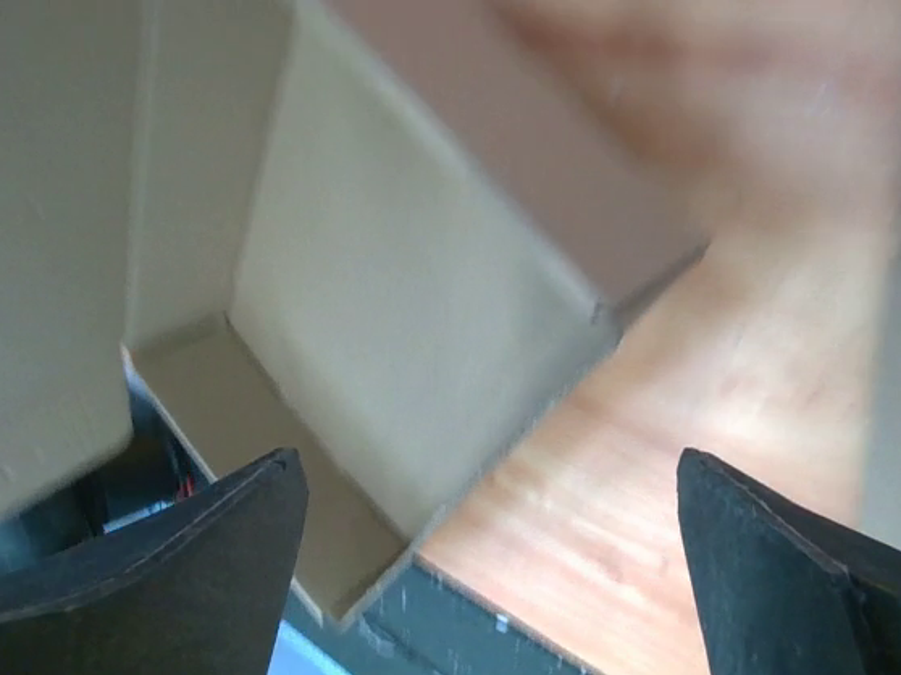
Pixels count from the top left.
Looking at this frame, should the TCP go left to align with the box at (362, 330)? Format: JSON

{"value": true}

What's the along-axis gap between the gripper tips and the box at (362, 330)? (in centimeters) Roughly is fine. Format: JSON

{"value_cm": 16}

